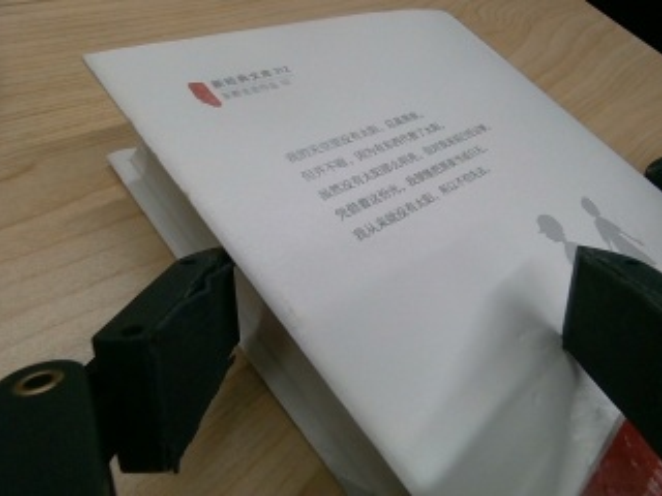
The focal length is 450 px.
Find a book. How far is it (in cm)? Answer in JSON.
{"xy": [356, 151], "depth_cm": 10.7}
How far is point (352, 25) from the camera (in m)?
0.15
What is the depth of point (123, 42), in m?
0.17
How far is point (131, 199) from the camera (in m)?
0.13
